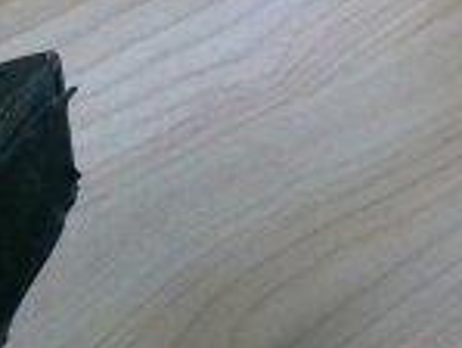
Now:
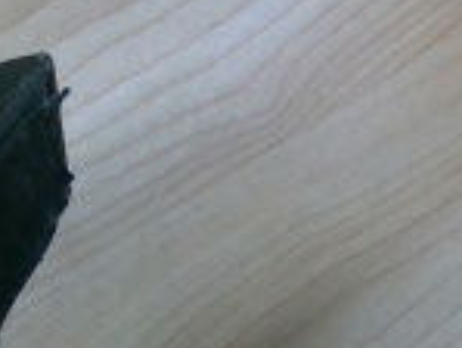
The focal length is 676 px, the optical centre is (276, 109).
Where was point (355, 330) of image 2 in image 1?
[346, 283]
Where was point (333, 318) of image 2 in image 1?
[325, 270]
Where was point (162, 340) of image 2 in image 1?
[160, 282]
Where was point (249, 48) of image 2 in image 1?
[256, 17]
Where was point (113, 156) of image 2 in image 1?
[120, 112]
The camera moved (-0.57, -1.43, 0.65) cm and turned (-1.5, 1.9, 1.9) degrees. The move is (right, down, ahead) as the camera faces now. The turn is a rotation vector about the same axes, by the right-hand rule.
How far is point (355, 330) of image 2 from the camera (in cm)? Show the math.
Match in image 1: (346, 283)
Lens distortion: small
Corrected for the turn = (346, 283) rotated by (1.5, -1.9, -1.9) degrees = (328, 262)
Disparity in y = 262 - 330 = -68 px
Pixels from centre = 262 - 109 = 153 px
Depth = (focal length * move down - pixels from centre * move ahead) / disparity = (676 * (-1.43) - 153 * 0.65) / (-68) = (-966.68 - 99.45) / (-68) = -1066.13 / (-68) = 15.7 cm
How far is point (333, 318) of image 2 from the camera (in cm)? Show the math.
Match in image 1: (325, 270)
Lens distortion: small
Corrected for the turn = (325, 270) rotated by (1.5, -1.9, -1.9) degrees = (307, 250)
Disparity in y = 250 - 318 = -68 px
Pixels from centre = 250 - 109 = 141 px
Depth = (focal length * move down - pixels from centre * move ahead) / disparity = (676 * (-1.43) - 141 * 0.65) / (-68) = (-966.68 - 91.65) / (-68) = -1058.33 / (-68) = 15.6 cm
